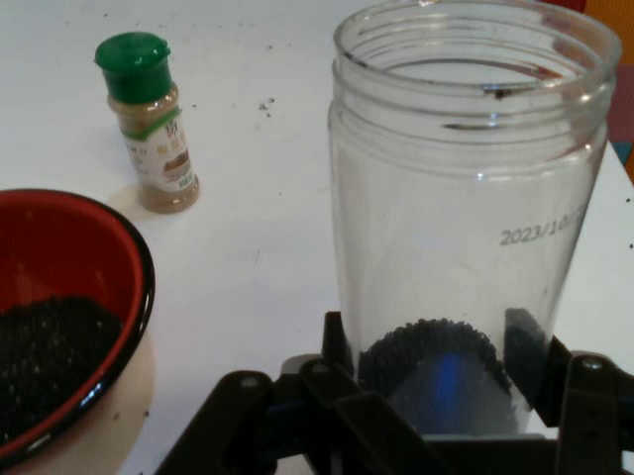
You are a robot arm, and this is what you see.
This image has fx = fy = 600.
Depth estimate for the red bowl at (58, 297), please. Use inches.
12.4
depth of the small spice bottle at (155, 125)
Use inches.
13.0
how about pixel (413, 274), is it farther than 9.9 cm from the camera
yep
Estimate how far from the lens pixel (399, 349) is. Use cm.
14.5
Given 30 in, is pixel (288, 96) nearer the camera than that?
yep
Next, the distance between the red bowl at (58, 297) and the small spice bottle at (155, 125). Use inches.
4.1
